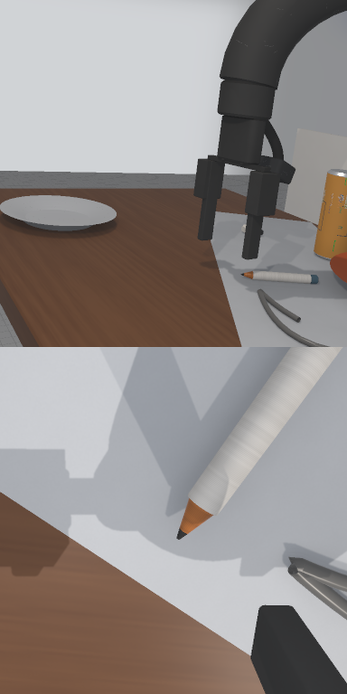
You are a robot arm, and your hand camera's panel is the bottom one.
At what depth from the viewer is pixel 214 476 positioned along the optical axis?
4.69 inches

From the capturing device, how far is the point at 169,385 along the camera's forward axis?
0.117m

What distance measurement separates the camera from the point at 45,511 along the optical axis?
0.126 m

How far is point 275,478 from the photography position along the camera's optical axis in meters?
0.134

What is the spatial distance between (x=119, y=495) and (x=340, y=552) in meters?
0.085

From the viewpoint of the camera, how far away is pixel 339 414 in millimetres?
128

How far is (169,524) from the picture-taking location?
13.5 cm

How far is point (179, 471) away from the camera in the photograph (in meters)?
0.128

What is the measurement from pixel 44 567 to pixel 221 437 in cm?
7.7

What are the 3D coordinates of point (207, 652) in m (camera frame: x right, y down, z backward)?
(0.014, 0.055, -0.159)

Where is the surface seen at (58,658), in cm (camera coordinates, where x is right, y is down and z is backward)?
(-4.7, 5.7, -15.1)

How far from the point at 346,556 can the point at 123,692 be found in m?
0.106

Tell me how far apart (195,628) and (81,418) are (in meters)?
0.092

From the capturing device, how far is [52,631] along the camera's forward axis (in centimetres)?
14.6

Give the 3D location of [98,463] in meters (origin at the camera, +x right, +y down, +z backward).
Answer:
(-0.025, -0.019, -0.123)

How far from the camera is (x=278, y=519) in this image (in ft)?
0.459
